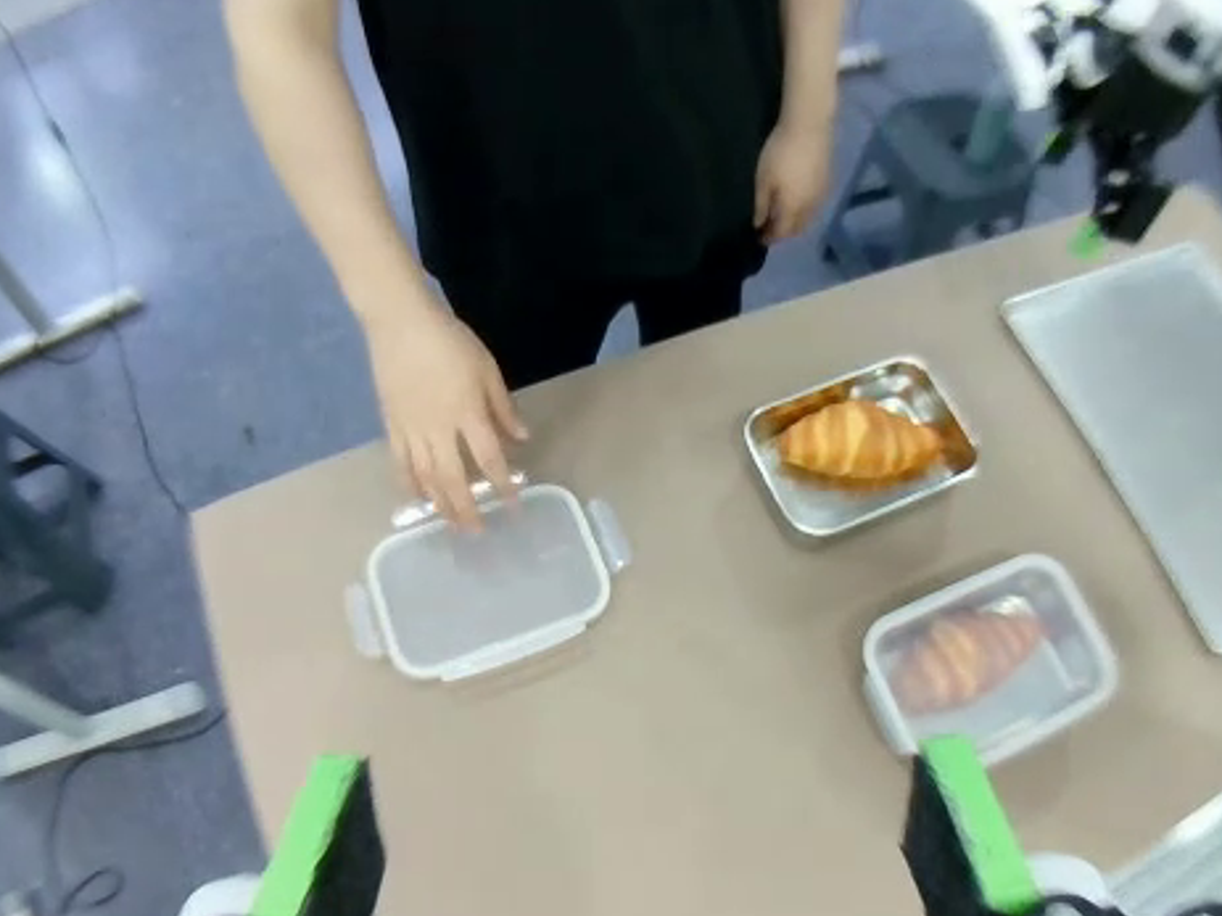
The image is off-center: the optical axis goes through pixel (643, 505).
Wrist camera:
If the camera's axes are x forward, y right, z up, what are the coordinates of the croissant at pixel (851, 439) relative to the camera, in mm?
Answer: 790, 174, 55
